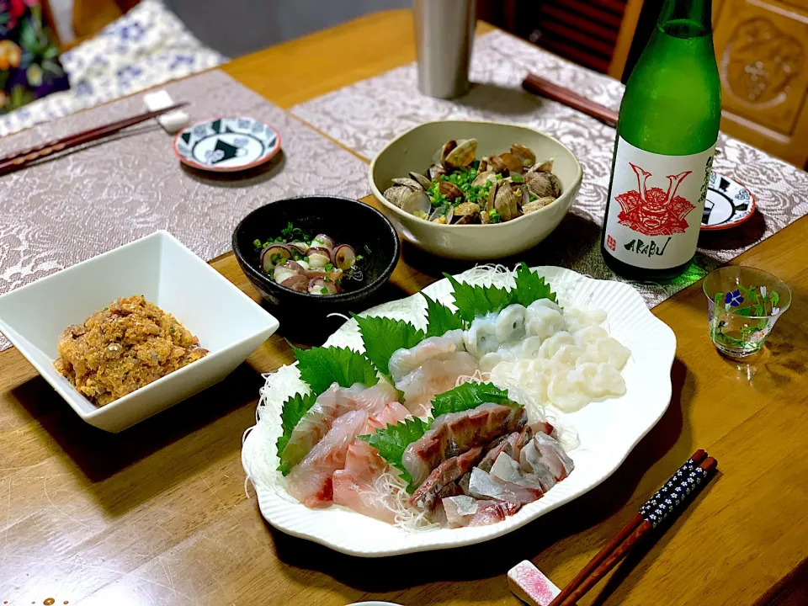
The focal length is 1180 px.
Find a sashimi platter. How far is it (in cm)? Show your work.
Pixel: (457, 411)
Edge pixels: (252, 482), (672, 334)
Size in the image = √((672 − 252)² + (482 − 334)²) = 445 px
Physical size ≈ 28.7 cm
Distance from the camera = focal length × physical size ÷ size in the image = 1180 × 28.7 ÷ 445 = 76.1 cm
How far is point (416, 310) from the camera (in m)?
0.853
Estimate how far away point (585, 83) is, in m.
1.207
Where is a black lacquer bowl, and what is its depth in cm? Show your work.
Pixel: (315, 222)
Edge pixels: (236, 254), (399, 249)
Size in the image = √((399 − 236)² + (254 − 249)²) = 163 px
Physical size ≈ 12.5 cm
Distance from the camera = focal length × physical size ÷ size in the image = 1180 × 12.5 ÷ 163 = 90.5 cm
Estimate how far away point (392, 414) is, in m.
0.754
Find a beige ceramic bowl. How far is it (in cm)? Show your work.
Pixel: (473, 235)
Edge pixels: (369, 176), (574, 198)
Size in the image = √((574 − 369)² + (198 − 176)²) = 206 px
Physical size ≈ 16.4 cm
Distance from the camera = focal length × physical size ÷ size in the image = 1180 × 16.4 ÷ 206 = 93.9 cm
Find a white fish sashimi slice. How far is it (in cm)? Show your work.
Pixel: (367, 470)
Edge pixels: (358, 512), (387, 404)
Size in the image = √((387 − 358)² + (512 − 404)²) = 112 px
Physical size ≈ 6.9 cm
Distance from the camera = focal length × physical size ÷ size in the image = 1180 × 6.9 ÷ 112 = 72.7 cm
